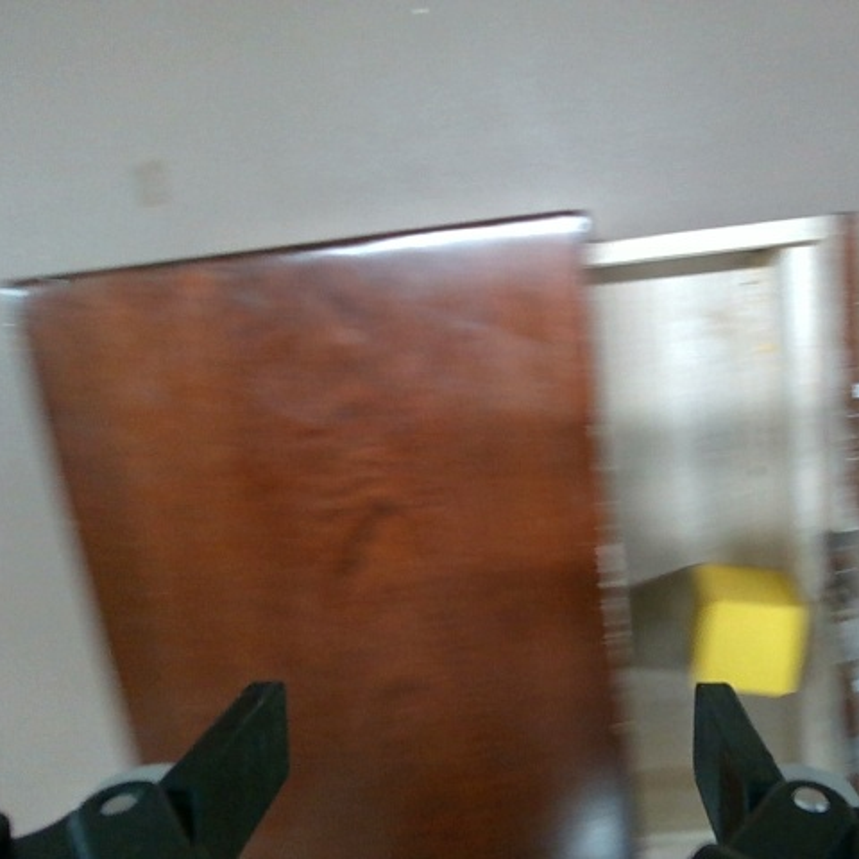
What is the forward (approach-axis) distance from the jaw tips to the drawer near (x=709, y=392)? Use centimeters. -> approximately 20.3 cm
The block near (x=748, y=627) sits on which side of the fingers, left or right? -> right
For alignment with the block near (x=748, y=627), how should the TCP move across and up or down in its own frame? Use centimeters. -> 11.0 cm to the right, then 4.1 cm down
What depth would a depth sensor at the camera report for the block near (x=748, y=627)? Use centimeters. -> approximately 32.5 cm
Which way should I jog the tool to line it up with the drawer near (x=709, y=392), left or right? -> right
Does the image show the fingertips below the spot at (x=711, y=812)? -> no
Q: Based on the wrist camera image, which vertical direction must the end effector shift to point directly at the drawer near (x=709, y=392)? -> up
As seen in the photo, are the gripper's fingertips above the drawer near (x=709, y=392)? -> no
